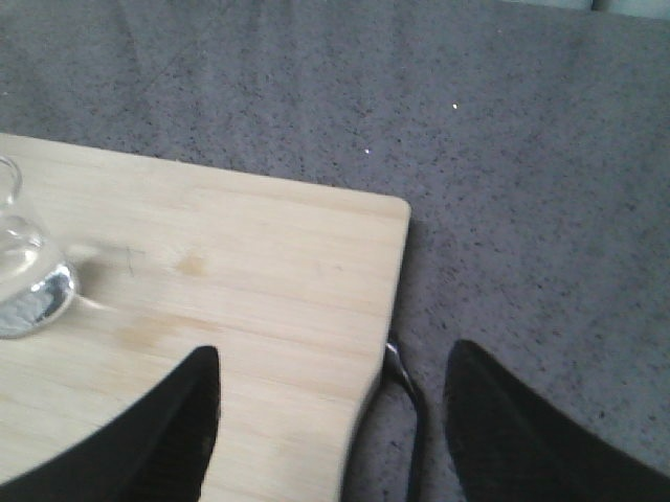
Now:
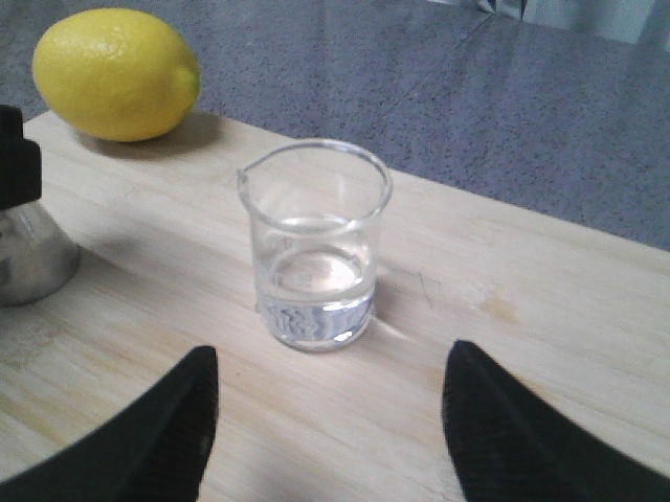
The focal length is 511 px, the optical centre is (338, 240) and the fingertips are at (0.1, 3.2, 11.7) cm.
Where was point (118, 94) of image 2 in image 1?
out of view
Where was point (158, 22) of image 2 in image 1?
out of view
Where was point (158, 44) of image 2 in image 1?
out of view
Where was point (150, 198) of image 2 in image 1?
out of view
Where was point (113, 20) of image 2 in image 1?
out of view
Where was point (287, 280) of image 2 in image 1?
out of view
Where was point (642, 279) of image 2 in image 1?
[317, 217]
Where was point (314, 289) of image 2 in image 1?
out of view
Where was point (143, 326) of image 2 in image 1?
out of view
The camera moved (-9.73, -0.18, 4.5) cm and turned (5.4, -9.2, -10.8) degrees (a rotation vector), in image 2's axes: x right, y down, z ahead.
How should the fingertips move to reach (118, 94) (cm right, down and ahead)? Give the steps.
In image 1: out of view, so can't triangulate
Estimated depth ≈ 24.8 cm
Right of the camera = (x - centre x) · depth / focal length = (118 - 338) · 24.8 / 511 = -10.7 cm
Down from the camera = (y - centre y) · depth / focal length = (94 - 240) · 24.8 / 511 = -7.1 cm
Offset = (right, down, depth) - fingertips = (-10.7, -7.1, 24.8) - (0.1, 3.2, 11.7) = (-10.8, -10.3, 13.1) cm
Between the fingers? no
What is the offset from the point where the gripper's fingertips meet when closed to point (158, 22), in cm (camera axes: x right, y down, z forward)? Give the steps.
In image 1: out of view, so can't triangulate
Estimated depth ≈ 26.1 cm
Right of the camera ≈ -9.1 cm
Down from the camera ≈ -11.0 cm
Offset = (right, down, depth) - fingertips = (-9.1, -11.0, 26.1) - (0.1, 3.2, 11.7) = (-9.2, -14.2, 14.4) cm
Between the fingers? no
